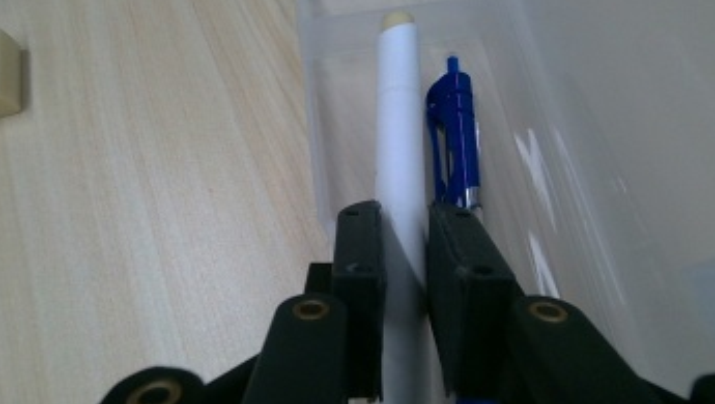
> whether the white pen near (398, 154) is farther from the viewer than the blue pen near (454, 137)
No
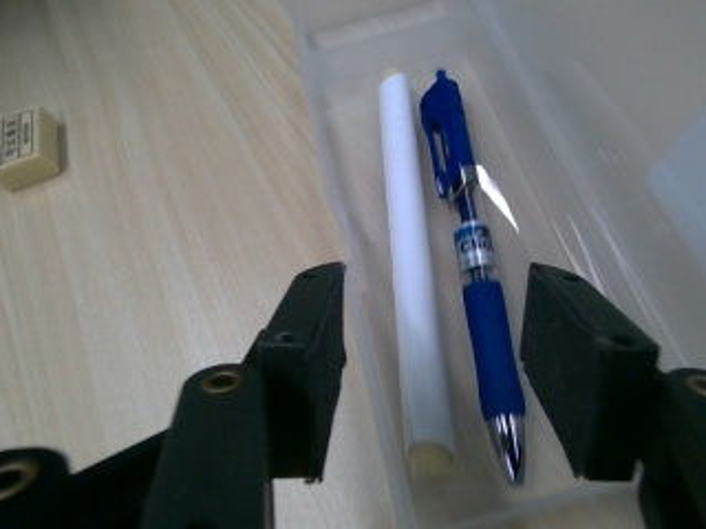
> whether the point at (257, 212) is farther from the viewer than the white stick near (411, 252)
Yes
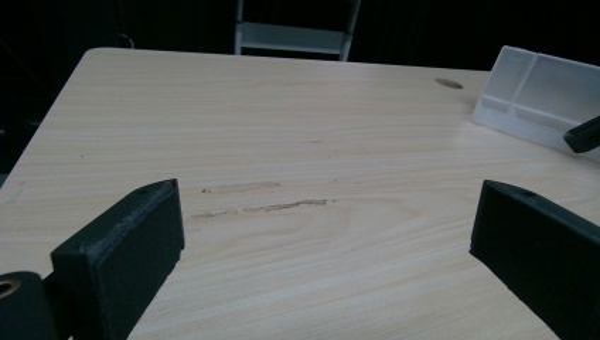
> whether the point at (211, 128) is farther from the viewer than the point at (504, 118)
No
